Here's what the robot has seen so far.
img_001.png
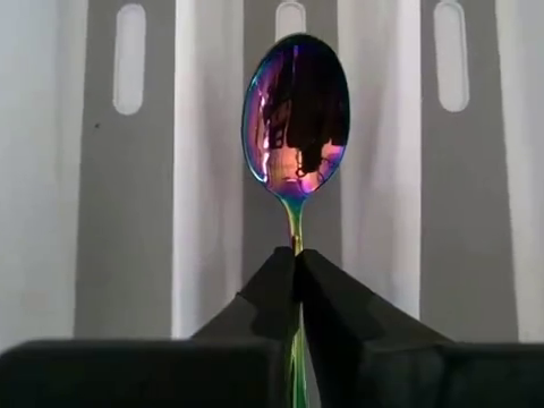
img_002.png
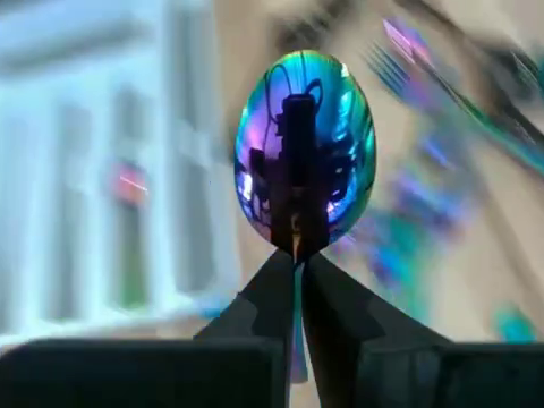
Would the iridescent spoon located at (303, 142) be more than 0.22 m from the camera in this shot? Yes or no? no
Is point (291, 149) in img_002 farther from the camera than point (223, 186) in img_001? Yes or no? no
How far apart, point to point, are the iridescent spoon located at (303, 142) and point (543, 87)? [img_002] about 0.317 m
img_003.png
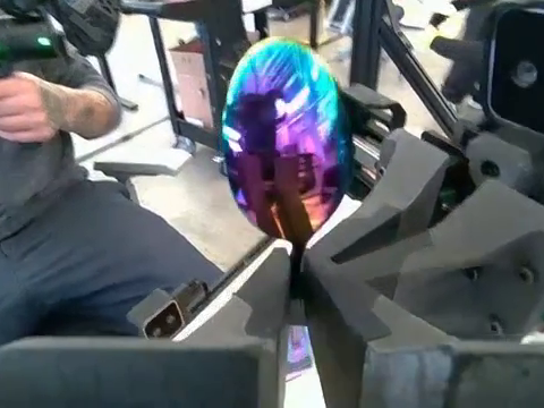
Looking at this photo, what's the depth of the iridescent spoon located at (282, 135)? about 0.090 m
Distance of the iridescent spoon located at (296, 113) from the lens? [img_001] about 0.108 m
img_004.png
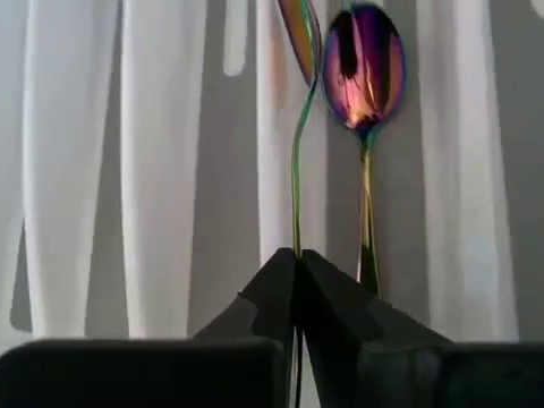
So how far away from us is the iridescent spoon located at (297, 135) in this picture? about 0.139 m
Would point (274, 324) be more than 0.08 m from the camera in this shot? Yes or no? no
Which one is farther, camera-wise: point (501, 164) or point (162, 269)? point (162, 269)
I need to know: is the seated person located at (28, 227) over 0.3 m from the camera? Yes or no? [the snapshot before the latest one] yes
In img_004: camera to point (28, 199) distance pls about 0.177 m
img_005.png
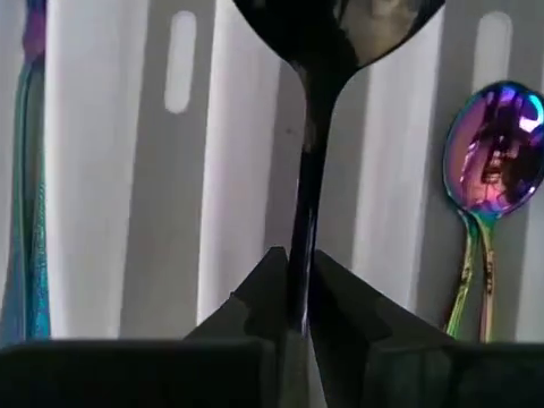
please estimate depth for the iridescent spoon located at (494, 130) about 0.120 m
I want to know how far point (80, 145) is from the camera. about 0.142 m
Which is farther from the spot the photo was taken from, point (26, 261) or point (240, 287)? point (26, 261)
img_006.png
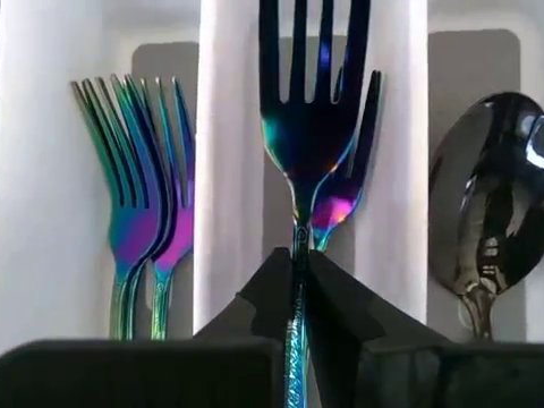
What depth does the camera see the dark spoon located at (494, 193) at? about 0.112 m
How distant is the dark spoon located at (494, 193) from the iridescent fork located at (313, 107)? about 0.062 m
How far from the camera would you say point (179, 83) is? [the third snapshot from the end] about 0.164 m
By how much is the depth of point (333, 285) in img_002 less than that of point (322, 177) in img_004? 0.057 m
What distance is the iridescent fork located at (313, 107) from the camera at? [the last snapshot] about 0.101 m
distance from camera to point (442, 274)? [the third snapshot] about 0.116 m
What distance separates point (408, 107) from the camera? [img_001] about 0.126 m
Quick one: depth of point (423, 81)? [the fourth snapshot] about 0.130 m
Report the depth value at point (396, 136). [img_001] about 0.126 m
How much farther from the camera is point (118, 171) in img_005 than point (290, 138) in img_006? 0.044 m
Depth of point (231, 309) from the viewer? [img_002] about 0.069 m
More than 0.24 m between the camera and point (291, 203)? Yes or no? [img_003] no
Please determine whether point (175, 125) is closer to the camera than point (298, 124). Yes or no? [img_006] no
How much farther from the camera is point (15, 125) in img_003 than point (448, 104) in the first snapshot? 0.317 m
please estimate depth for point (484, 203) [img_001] about 0.126 m
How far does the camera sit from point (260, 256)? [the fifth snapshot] about 0.140 m
